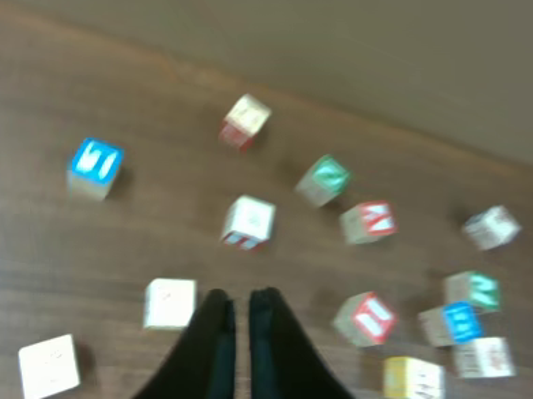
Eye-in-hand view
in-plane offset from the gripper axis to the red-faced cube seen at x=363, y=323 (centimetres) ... 9 right / 20 down
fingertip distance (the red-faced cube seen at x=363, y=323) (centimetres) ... 28
